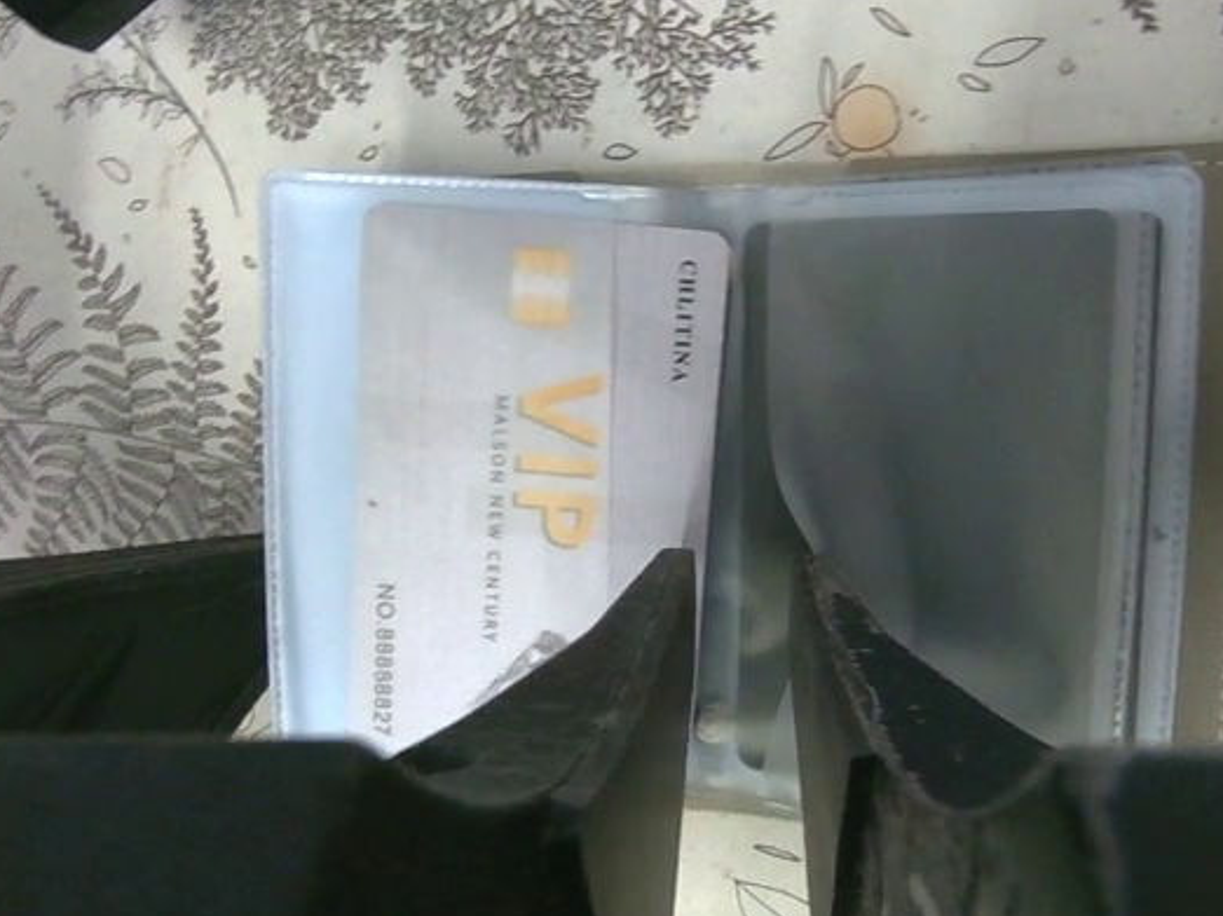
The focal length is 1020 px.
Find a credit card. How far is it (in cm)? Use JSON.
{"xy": [542, 319], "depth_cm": 15.0}
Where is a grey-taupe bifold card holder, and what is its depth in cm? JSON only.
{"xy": [900, 371], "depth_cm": 14.3}
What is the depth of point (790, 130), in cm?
15.5
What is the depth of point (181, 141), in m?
0.20
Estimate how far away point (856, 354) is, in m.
0.15
